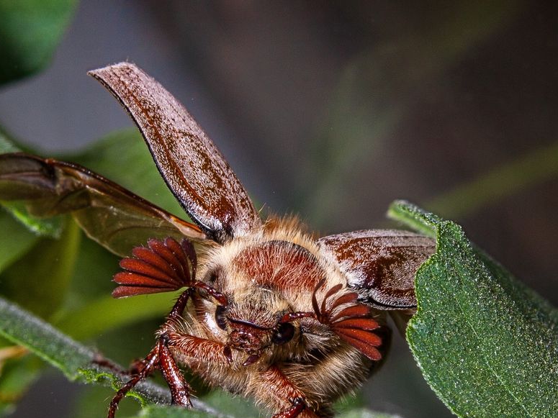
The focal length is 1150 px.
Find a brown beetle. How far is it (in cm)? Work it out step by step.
Location: (227, 269)
Opposite edges: (1, 155), (370, 368)
Apparent span = √((370 − 1)² + (368 − 155)²) = 426 px
Actual span ≈ 3.4 cm
Depth = focal length × actual span ÷ apparent span = 1150 × 3.4 ÷ 426 = 9.2 cm
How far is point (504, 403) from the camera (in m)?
0.082
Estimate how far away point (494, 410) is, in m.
0.081
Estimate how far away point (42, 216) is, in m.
0.103
